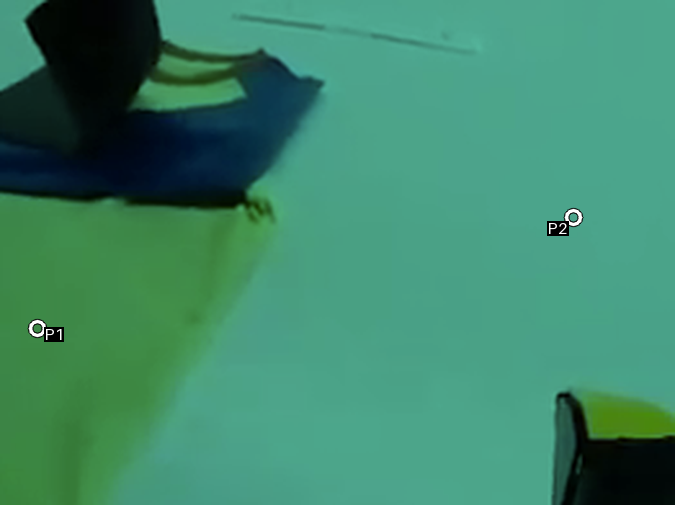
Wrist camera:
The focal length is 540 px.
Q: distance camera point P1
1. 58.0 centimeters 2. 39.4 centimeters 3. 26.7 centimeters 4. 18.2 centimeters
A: 3. 26.7 centimeters
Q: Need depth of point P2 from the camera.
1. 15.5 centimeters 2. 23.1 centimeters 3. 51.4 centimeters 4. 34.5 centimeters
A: 4. 34.5 centimeters
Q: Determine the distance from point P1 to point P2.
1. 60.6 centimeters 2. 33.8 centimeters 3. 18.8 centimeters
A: 2. 33.8 centimeters
